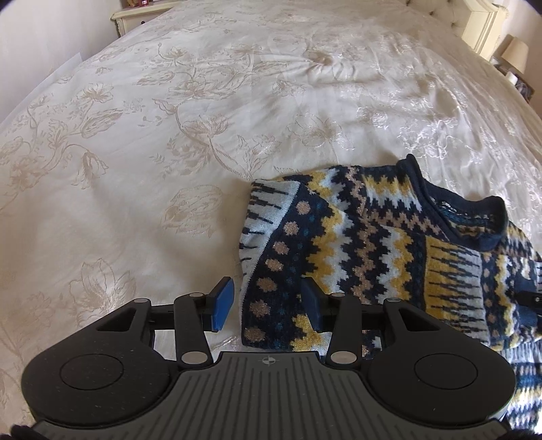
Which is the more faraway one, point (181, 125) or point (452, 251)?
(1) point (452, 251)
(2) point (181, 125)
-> 2
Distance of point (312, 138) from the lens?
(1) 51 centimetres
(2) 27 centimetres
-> 2
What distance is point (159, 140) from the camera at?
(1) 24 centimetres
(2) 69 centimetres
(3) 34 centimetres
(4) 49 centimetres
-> 1
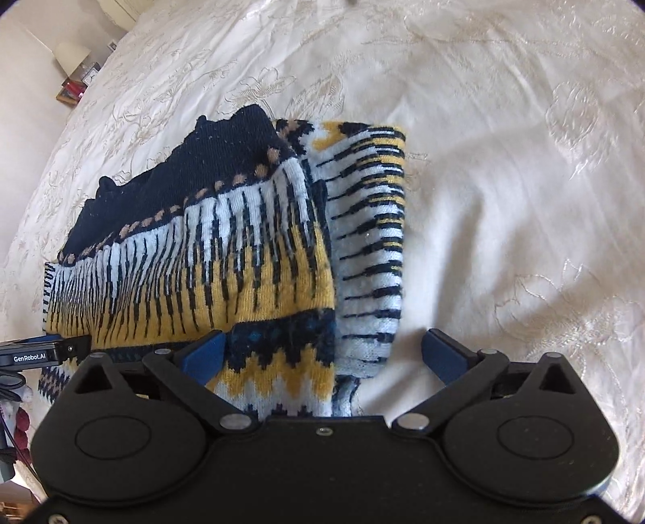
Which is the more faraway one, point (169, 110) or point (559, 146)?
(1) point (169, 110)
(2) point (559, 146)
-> 1
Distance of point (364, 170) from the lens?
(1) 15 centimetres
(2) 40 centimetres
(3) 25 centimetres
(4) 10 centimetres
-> 1
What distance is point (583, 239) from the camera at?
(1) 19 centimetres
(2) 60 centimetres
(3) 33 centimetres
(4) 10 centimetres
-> 4
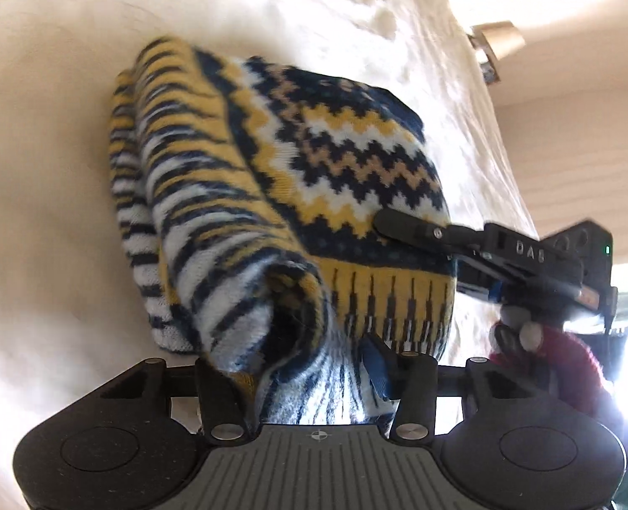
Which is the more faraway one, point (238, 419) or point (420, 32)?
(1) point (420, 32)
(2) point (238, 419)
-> 1
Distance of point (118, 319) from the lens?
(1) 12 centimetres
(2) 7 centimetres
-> 1
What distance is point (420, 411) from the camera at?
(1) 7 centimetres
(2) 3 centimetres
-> 1
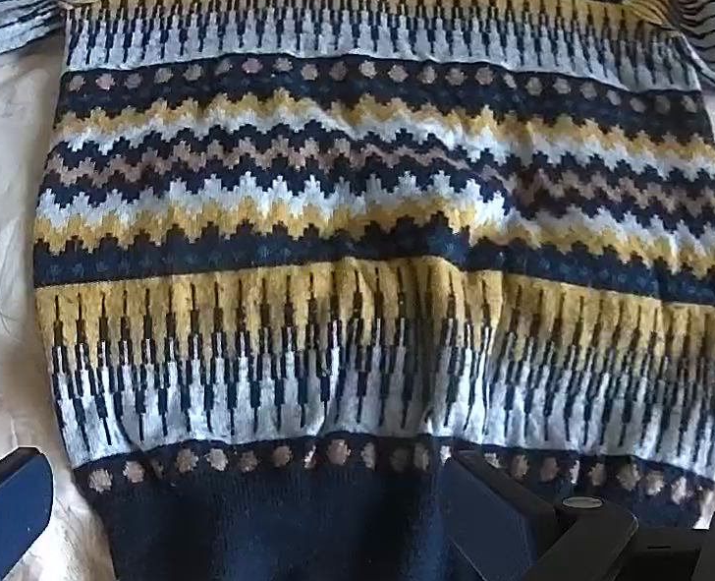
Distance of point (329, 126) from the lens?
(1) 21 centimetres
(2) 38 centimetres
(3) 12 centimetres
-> 2
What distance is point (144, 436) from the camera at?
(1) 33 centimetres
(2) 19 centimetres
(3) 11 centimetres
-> 1
